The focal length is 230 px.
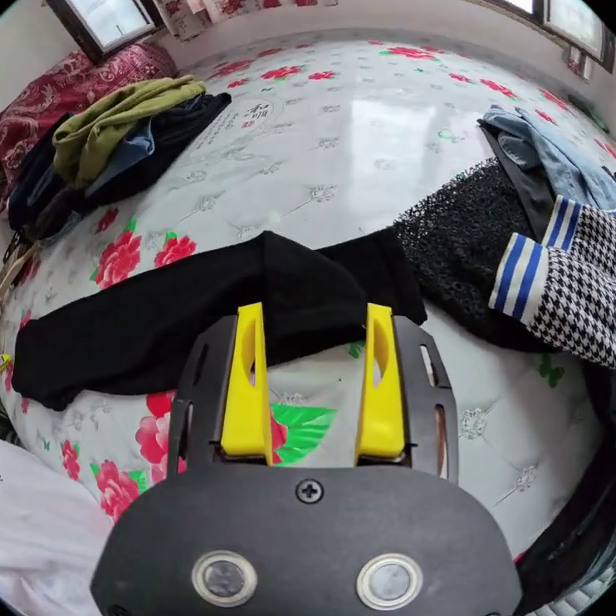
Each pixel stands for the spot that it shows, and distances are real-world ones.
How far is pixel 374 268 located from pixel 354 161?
0.724 feet

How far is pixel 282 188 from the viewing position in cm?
35.6

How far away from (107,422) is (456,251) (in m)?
0.58

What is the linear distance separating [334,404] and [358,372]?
0.04 meters

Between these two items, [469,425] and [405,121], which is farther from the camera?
[405,121]

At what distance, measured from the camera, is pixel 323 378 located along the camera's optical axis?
24.8cm

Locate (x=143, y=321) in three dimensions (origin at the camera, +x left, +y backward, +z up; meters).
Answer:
(0.253, -0.305, -0.020)

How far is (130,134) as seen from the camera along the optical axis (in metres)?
0.31

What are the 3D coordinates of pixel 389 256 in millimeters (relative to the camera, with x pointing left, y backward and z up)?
(-98, -268, 61)

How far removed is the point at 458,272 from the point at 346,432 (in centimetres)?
22.3

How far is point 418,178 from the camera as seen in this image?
12.60 inches

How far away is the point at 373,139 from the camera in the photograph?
36.9 cm

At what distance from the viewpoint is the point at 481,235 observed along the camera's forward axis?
26.1 cm

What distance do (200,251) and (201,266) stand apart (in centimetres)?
3.7

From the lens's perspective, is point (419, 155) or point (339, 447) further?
point (419, 155)

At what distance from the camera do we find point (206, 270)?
316mm

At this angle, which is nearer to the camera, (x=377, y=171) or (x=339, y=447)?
(x=339, y=447)

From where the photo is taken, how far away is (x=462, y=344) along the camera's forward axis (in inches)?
9.21

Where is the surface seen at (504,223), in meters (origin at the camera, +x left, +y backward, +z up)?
(-0.294, -0.264, 0.127)

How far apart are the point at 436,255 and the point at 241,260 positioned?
0.25 metres

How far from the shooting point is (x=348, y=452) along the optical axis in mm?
216
